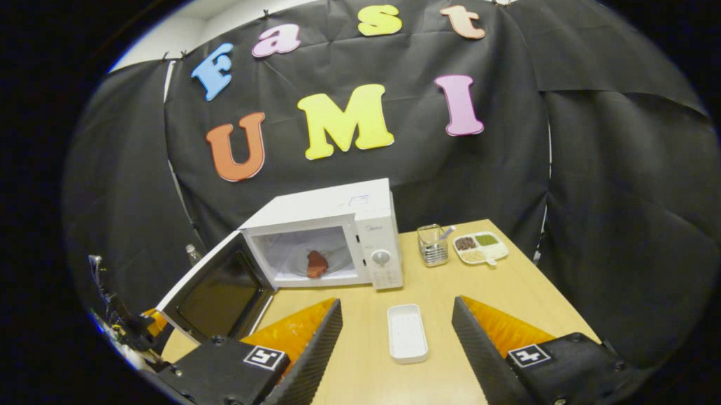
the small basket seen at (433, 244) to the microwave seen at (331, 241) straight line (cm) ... 34
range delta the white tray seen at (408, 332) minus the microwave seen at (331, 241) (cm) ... -37
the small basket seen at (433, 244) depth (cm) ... 60
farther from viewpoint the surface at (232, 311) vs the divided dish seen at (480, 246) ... divided dish seen at (480, 246)
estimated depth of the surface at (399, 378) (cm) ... 27
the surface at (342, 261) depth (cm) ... 65
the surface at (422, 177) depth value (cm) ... 87
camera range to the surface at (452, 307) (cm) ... 42
